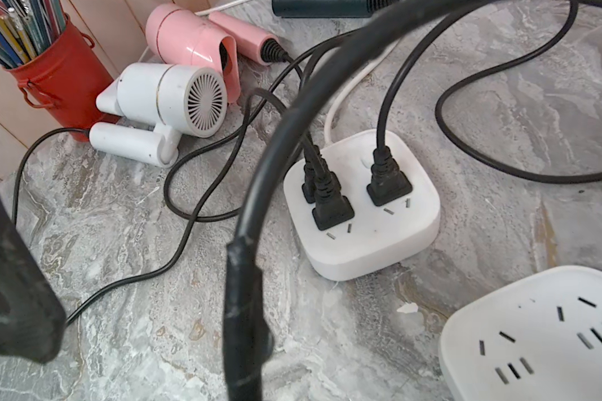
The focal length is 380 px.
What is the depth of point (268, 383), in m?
0.26
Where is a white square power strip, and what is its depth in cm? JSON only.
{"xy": [393, 230], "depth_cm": 24.6}
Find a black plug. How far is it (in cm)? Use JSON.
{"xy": [389, 185], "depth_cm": 25.0}
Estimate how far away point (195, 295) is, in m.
0.31
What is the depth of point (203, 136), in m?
0.39
